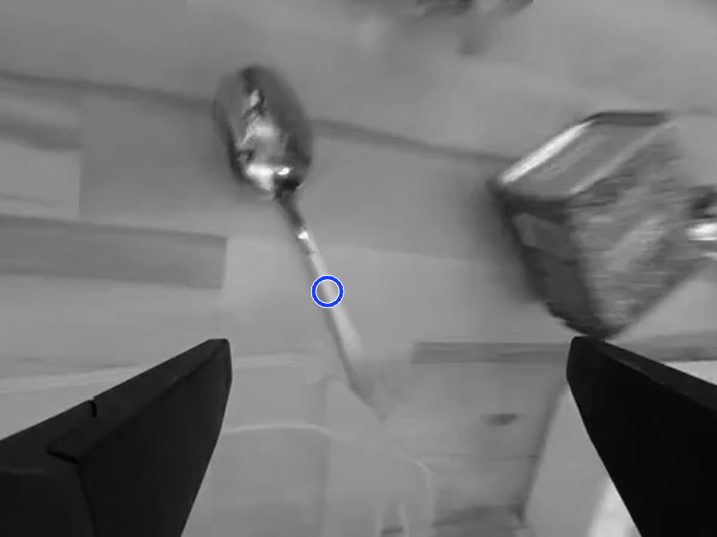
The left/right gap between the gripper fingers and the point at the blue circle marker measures 0.024 metres to the left.
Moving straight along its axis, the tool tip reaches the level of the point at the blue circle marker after 0.102 metres.
